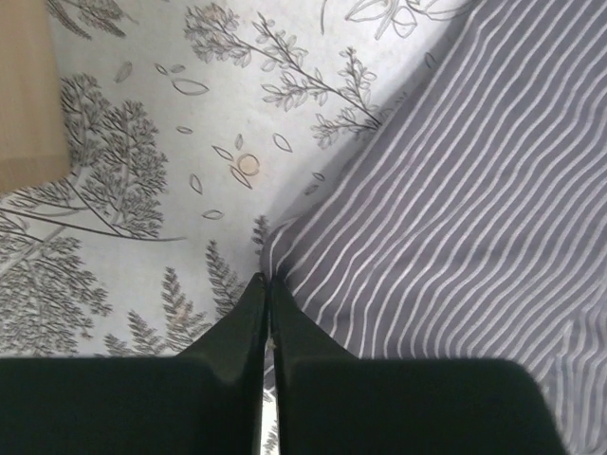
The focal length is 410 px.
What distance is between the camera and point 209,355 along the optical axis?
3.00 inches

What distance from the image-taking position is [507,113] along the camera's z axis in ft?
0.52

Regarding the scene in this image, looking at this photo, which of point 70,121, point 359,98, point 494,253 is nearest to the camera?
point 70,121

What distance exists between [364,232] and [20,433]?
134 millimetres

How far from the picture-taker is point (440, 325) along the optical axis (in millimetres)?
171

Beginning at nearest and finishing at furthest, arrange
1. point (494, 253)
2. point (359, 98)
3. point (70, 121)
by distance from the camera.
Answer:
point (70, 121), point (359, 98), point (494, 253)

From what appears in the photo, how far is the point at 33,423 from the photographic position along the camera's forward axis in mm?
29

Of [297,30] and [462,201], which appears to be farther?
[462,201]

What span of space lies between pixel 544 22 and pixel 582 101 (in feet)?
0.11

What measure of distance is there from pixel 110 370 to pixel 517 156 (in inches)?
6.66

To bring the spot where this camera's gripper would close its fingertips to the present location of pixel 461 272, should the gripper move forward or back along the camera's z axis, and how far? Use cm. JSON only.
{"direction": "forward", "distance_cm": 1.9}

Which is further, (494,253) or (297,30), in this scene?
(494,253)

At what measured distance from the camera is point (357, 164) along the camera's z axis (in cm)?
15.0

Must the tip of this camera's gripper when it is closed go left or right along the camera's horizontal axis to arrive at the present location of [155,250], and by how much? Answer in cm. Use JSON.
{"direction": "left", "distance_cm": 4.0}

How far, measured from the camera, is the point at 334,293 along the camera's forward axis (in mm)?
156

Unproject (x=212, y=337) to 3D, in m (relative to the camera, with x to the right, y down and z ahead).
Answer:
(-0.020, 0.024, 0.088)

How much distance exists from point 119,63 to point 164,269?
0.07m

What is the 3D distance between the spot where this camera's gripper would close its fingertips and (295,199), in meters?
0.03

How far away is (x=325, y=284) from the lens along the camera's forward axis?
6.07 inches

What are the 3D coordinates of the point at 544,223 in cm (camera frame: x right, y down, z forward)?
(9.8, -0.2, 17.2)

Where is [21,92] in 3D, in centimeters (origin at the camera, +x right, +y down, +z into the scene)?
(-6.9, -3.3, 9.4)

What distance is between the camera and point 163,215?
0.14m

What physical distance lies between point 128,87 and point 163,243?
53 mm

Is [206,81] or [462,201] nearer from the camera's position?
[206,81]

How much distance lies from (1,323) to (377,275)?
136mm

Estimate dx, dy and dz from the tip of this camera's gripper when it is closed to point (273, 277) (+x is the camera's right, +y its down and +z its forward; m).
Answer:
(0.001, -0.002, 0.000)

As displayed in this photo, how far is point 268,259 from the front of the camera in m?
0.15
